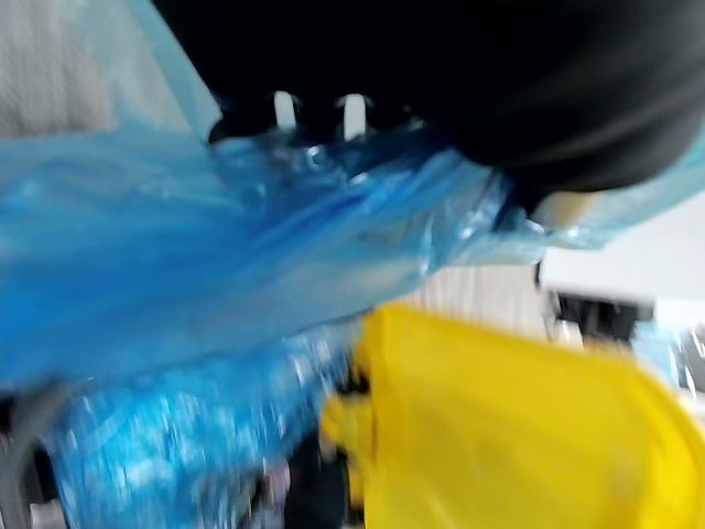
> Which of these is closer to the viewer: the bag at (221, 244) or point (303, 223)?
Point (303, 223).
